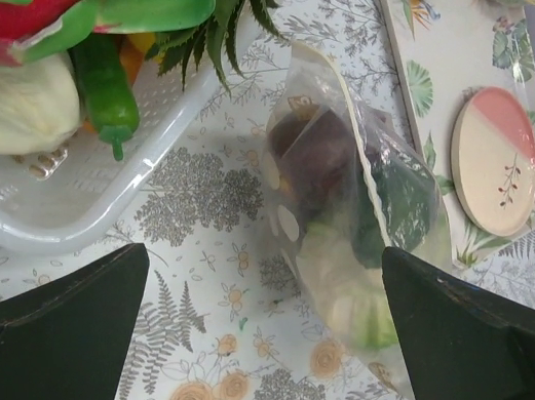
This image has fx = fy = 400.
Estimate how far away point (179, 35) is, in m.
0.21
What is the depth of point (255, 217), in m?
0.38
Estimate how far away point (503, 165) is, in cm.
57.5
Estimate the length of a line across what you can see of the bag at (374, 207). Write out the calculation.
Physical size: about 12.9 cm
Edge pixels: (288, 261), (432, 173)
Apparent size = sqrt((432 - 288)^2 + (261 - 173)^2) = 169 px
